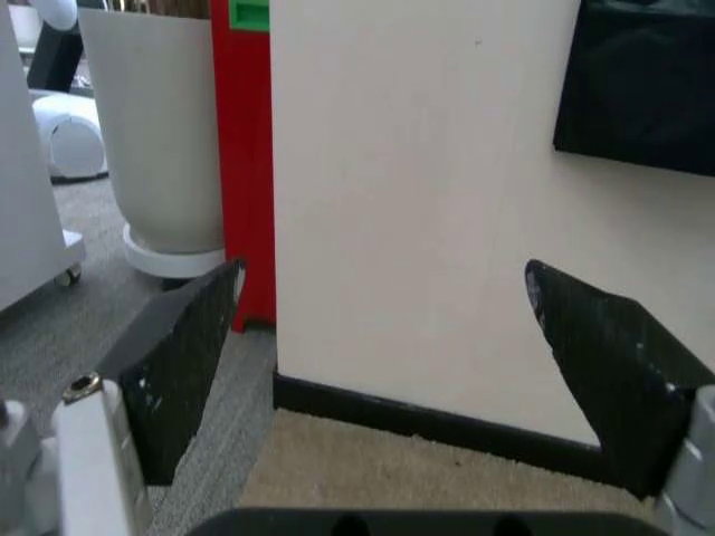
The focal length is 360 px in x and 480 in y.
(1) If I'm looking through this camera, how far away is point <301, 183> (centimeters)? Tell me briefly.
Solution: Roughly 56 centimetres.
(2) At which pixel can you see a red panel, and how far away, in centimeters?
Solution: <242, 169>, 70 centimetres
(3) What depth would a depth sensor at the camera report for point <656, 279> (centimeters)? Tell me briefly.
Solution: It's 50 centimetres away.
